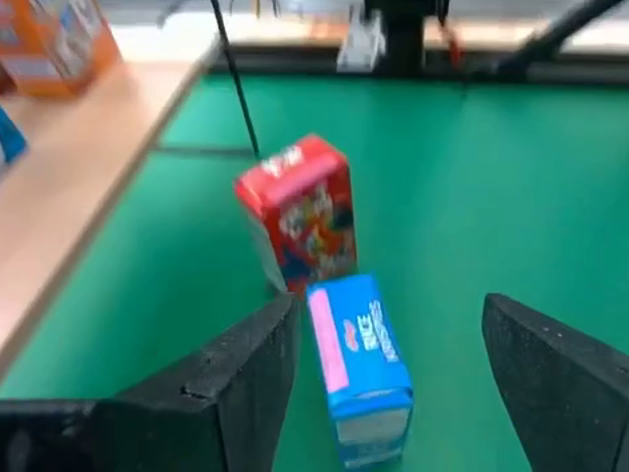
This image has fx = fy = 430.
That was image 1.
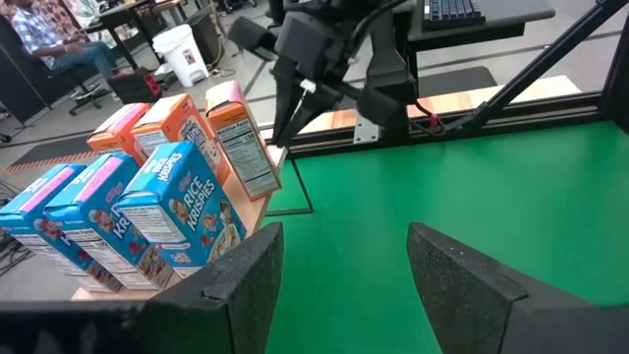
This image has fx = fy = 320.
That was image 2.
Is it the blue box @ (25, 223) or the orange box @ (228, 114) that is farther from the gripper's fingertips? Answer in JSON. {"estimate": "blue box"}
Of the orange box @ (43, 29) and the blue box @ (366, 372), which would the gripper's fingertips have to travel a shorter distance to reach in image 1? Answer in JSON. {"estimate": "blue box"}
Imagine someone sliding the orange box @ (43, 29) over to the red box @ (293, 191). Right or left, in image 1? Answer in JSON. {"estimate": "right"}
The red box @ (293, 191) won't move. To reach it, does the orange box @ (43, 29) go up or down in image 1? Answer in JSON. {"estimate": "down"}
